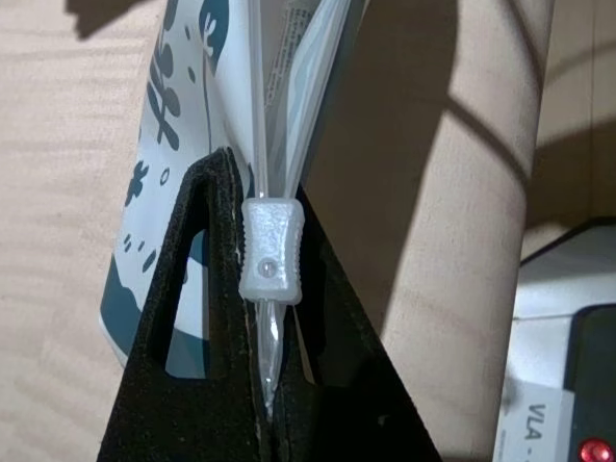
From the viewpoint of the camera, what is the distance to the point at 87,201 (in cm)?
21.7

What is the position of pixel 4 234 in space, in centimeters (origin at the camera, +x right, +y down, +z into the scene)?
(-10.3, 0.2, 21.7)

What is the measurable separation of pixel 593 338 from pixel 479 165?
1.849ft

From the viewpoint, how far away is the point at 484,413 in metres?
0.198

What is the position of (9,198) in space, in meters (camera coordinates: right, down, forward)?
(-0.103, -0.011, 0.221)

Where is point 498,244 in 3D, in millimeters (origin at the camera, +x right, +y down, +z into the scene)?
(54, 4, 210)

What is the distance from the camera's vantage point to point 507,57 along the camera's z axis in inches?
8.82

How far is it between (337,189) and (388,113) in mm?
30

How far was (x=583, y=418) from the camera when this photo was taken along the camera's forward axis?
0.692 meters

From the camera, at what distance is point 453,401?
192 mm

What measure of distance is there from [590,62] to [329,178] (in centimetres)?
97.5

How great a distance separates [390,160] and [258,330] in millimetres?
129

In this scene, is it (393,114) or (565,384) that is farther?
(565,384)

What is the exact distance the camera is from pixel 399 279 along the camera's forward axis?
7.84 inches

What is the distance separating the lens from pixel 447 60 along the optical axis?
0.725 ft

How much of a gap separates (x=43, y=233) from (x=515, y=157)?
0.151 meters

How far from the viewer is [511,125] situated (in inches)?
8.64

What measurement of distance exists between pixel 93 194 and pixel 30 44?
0.073m

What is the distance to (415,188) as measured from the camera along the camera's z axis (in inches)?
8.18
